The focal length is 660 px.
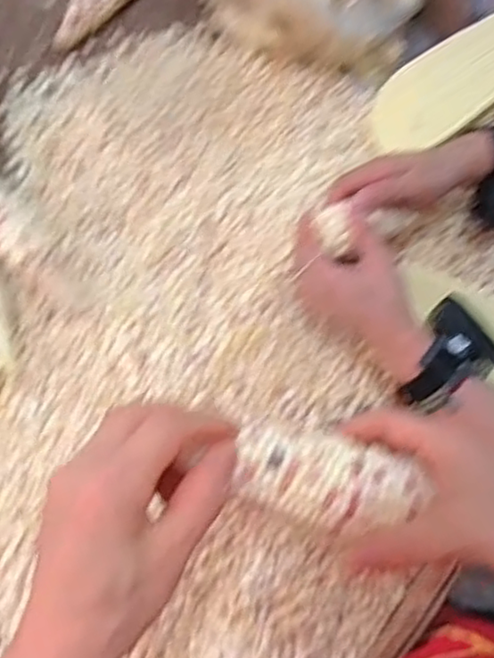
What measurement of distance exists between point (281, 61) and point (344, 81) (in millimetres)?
76

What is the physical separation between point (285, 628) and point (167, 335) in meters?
0.283

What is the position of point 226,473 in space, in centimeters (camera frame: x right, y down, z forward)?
(-0.9, 6.2, 28.3)

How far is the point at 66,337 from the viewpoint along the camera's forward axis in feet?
2.112

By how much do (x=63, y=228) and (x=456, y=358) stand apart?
1.329 ft

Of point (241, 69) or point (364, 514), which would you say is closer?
point (364, 514)

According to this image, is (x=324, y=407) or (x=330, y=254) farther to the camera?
(x=324, y=407)

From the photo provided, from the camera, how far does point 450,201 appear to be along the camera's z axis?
0.709 meters

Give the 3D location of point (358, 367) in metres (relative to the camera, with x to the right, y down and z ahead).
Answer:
(0.113, 0.040, 0.664)

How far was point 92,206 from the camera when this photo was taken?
695 mm

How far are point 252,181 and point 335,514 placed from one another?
0.469 meters

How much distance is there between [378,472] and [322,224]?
12.59 inches

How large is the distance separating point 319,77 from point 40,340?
16.86 inches

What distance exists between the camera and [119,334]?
0.636 metres

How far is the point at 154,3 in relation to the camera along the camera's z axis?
815mm

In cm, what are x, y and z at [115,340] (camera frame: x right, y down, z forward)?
(-12.5, 1.2, 63.5)

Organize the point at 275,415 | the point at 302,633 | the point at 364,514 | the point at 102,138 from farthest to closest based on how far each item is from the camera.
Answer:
the point at 102,138, the point at 275,415, the point at 302,633, the point at 364,514

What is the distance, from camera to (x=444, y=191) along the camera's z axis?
599 mm

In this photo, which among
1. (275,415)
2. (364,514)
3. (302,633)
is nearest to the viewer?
(364,514)

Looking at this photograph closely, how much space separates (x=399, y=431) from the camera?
329mm

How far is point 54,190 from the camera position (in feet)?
2.305

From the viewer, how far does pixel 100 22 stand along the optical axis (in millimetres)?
790

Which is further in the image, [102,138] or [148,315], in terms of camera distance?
[102,138]
